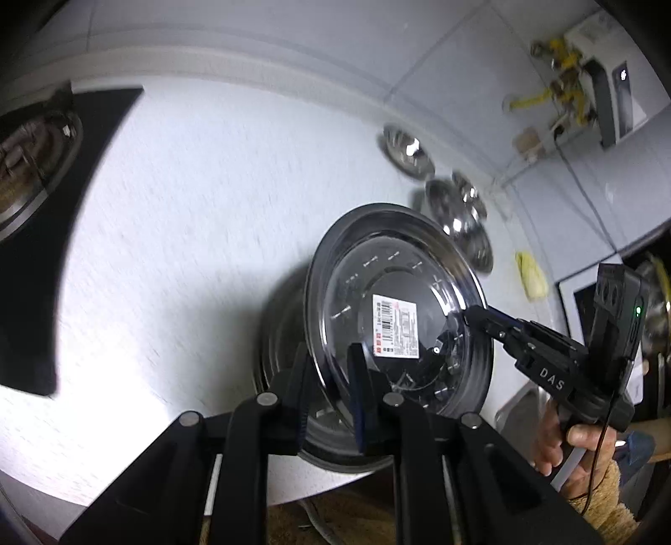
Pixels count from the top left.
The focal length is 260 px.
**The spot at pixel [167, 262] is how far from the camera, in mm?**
About 175 mm

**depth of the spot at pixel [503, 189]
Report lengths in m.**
About 0.693 m

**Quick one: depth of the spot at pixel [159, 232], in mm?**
About 178 mm

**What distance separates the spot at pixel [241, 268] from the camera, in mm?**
About 208 mm

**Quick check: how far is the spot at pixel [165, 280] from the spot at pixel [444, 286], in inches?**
About 8.6 in

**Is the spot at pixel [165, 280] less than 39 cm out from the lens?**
Yes

